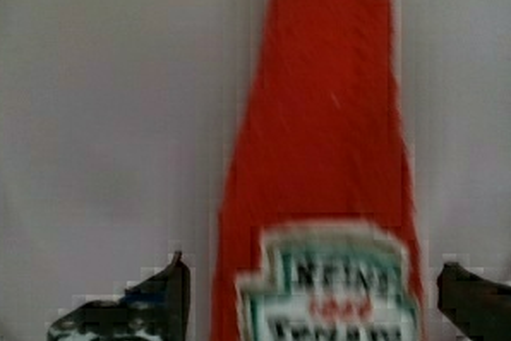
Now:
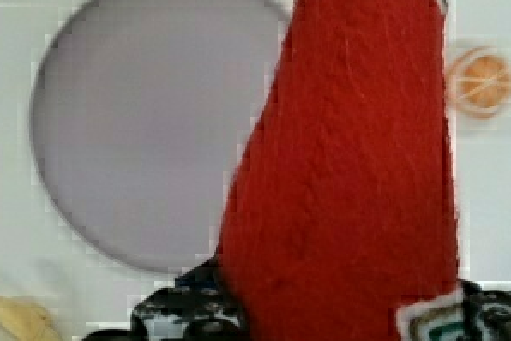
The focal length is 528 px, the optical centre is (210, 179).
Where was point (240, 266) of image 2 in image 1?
moved
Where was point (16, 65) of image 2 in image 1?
out of view
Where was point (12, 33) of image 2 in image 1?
out of view
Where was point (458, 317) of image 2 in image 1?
on the gripper
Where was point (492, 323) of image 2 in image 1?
on the gripper
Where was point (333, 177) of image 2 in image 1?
moved
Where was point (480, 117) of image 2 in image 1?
out of view
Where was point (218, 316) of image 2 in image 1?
on the gripper
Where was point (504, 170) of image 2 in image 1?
out of view
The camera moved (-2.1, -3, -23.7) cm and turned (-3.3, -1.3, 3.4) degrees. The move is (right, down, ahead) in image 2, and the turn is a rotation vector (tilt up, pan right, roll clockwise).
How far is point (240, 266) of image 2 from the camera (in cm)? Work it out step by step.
Match in image 1: it moved, so can't triangulate
Depth by eye ≈ 14.7 cm
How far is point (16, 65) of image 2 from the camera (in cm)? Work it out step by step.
Match in image 1: out of view, so can't triangulate
Depth by eye ≈ 42.2 cm
